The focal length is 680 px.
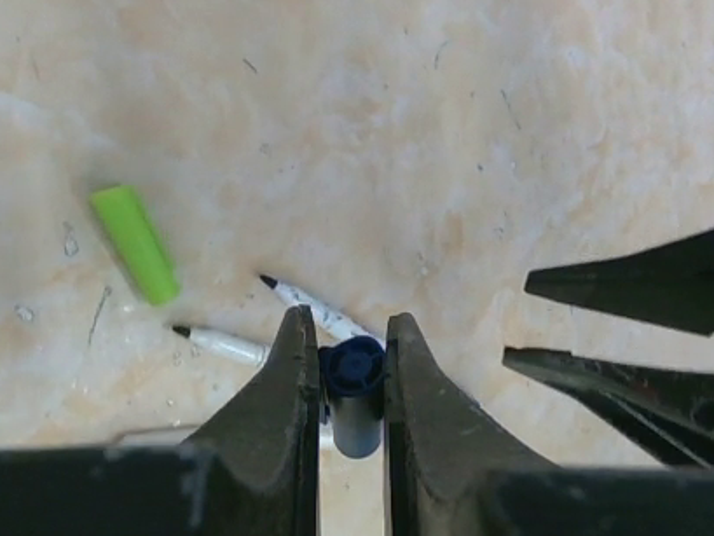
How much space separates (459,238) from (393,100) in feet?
0.244

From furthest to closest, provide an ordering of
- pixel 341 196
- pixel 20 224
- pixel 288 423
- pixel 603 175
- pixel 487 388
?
pixel 603 175, pixel 487 388, pixel 341 196, pixel 20 224, pixel 288 423

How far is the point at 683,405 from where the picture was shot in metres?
0.187

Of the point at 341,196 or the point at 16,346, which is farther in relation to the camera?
the point at 341,196

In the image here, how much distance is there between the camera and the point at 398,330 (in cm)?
12.8

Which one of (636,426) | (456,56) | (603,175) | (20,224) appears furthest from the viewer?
(603,175)

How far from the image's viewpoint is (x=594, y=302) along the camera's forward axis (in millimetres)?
244

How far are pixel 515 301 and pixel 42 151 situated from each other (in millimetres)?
239

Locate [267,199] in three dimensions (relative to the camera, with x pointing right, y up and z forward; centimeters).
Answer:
(-3.4, 2.6, 25.7)

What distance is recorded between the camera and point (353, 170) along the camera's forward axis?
0.928 feet

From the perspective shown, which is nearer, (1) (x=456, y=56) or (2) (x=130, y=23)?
(2) (x=130, y=23)

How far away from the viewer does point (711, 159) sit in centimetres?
49.9

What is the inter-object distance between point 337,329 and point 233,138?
0.084 meters

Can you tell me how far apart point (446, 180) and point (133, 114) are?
15.0 centimetres

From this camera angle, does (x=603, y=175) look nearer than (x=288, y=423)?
No

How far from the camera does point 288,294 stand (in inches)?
10.23

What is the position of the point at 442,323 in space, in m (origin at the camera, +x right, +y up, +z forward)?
(0.040, -0.026, 0.321)

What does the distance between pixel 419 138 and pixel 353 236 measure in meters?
0.058

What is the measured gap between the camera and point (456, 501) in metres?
0.044

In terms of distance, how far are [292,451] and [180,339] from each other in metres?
0.169

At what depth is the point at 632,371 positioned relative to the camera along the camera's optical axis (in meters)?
0.204

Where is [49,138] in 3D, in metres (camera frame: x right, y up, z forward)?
(-0.094, 0.040, 0.206)

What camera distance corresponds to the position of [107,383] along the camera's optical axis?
0.728 feet
